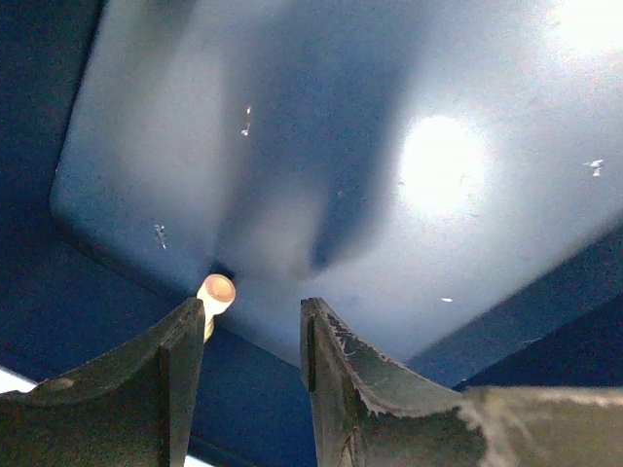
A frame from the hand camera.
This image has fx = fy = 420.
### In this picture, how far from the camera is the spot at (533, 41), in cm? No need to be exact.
Roughly 11 centimeters

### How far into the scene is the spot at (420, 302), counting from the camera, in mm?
Roughly 161 millimeters

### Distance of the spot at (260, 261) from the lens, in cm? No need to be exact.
Roughly 16 centimeters

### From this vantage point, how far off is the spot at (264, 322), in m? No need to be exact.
Roughly 0.18 meters

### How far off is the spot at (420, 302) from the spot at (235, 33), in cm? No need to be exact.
Roughly 11 centimeters

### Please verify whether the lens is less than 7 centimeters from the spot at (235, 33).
No

